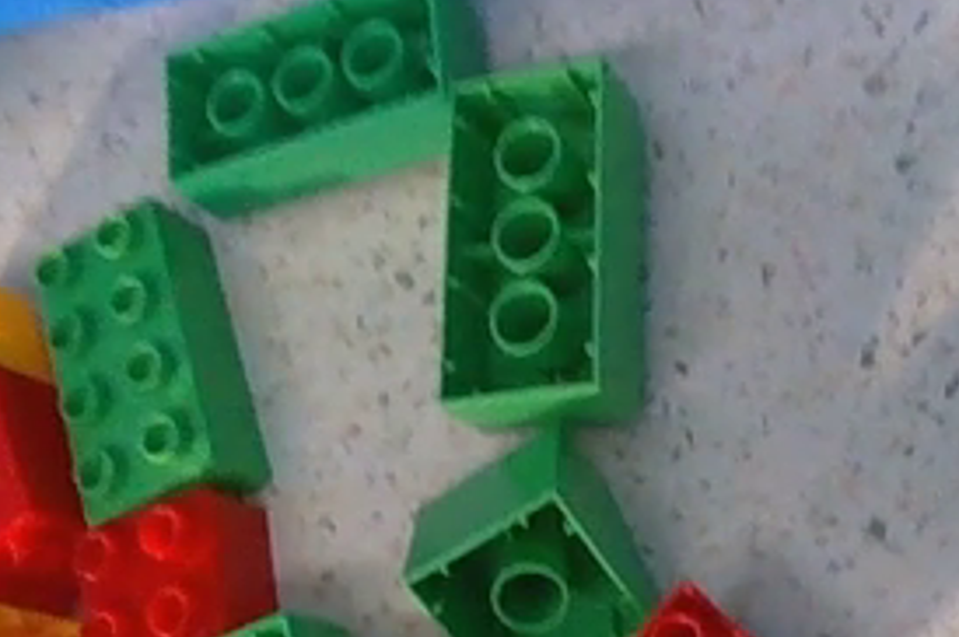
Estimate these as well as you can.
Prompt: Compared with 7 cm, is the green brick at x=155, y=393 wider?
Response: Nope

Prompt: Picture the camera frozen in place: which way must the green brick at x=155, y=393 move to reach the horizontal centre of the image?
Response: right

